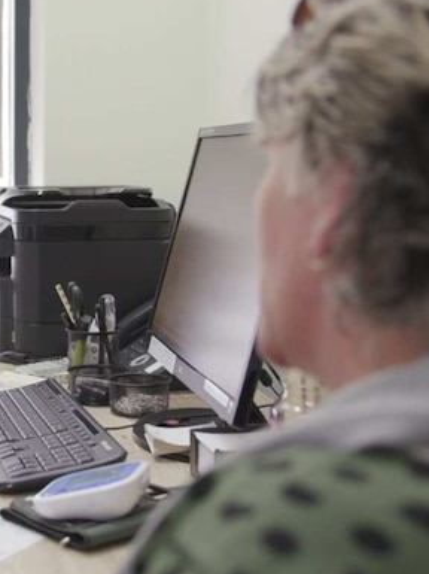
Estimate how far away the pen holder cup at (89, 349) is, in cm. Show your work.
Opposite edges: (67, 349), (117, 350)
Physical size: about 9.1 cm
Size in pixels = sqrt((117 - 67)^2 + (350 - 349)^2) = 50 px
Focal length: about 1080 px
Depth = focal length * physical size / size in pixels = 1080 * 9.1 / 50 = 196.6 cm
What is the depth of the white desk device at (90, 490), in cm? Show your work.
Opposite edges: (32, 507), (148, 482)
Physical size: about 13.4 cm
Size in pixels = sqrt((148 - 32)^2 + (507 - 482)^2) = 119 px
Depth = focal length * physical size / size in pixels = 1080 * 13.4 / 119 = 121.6 cm
